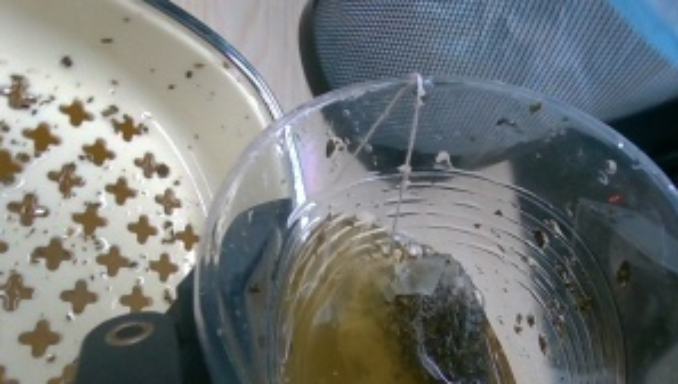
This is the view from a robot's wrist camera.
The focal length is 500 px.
Prompt: In this image, which is closer: pixel (x=14, y=161) or pixel (x=396, y=60)? Answer in a sentence.
Response: That would be pixel (x=14, y=161).

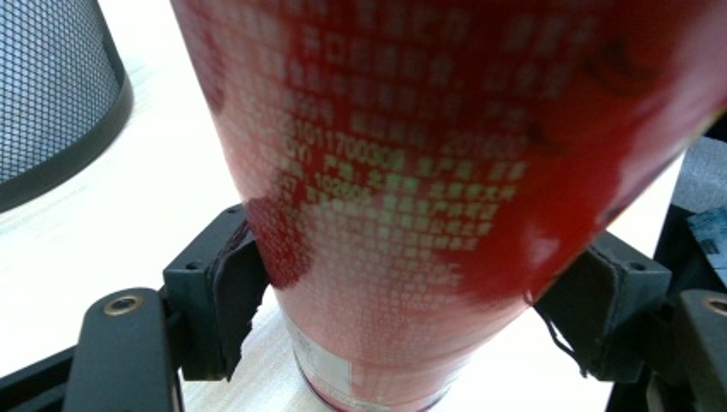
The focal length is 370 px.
Prompt: In this image, which is closer: pixel (x=611, y=323) or pixel (x=129, y=110)? Answer in a sentence.
Response: That would be pixel (x=611, y=323).

